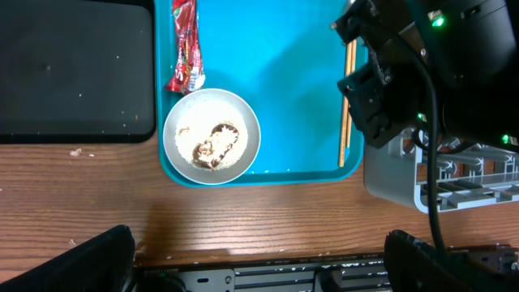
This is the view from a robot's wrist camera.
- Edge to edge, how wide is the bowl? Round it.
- I'd say 12 cm.
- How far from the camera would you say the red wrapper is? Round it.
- Roughly 32 cm from the viewpoint.
